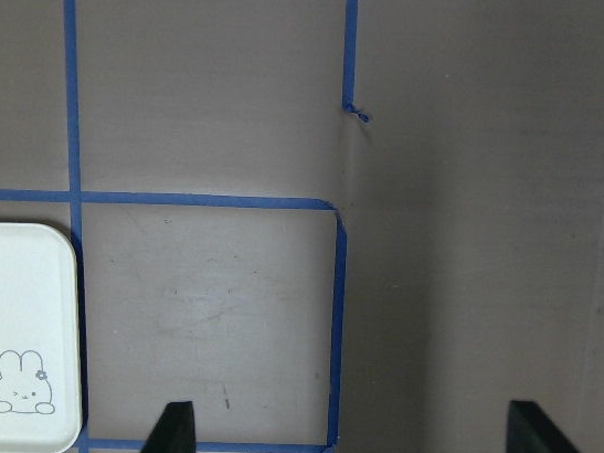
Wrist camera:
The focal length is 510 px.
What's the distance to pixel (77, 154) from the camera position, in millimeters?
459
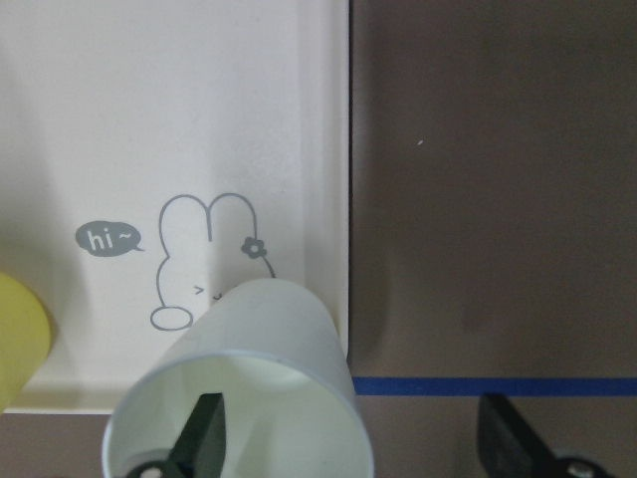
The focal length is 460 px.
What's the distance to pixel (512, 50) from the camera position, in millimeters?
176
